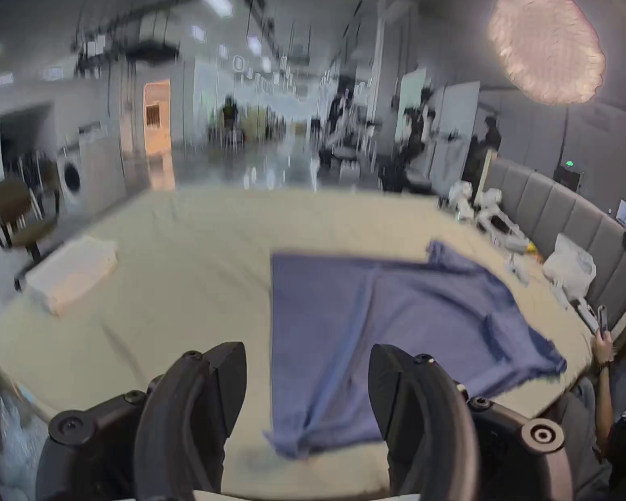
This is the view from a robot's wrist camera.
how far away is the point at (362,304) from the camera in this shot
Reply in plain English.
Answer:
Roughly 43.9 cm.
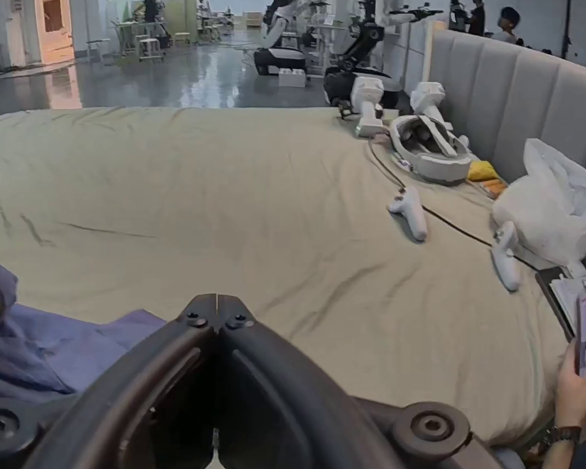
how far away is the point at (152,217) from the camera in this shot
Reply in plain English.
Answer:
Roughly 53.7 cm.
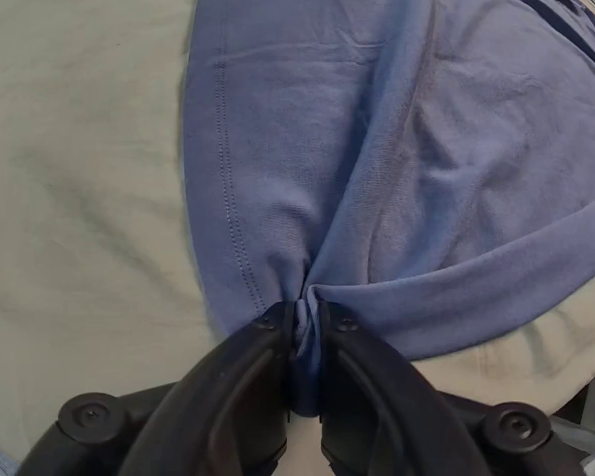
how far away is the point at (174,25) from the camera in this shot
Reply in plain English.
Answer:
Roughly 14.1 cm.
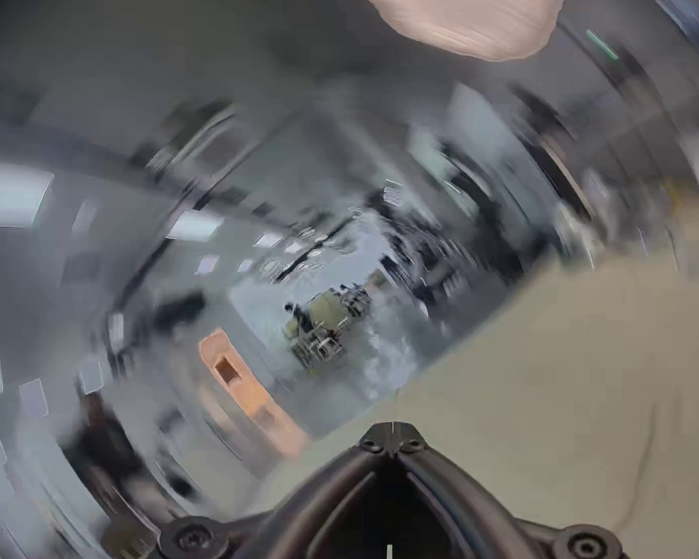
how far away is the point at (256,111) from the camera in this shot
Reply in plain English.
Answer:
Roughly 293.8 cm.
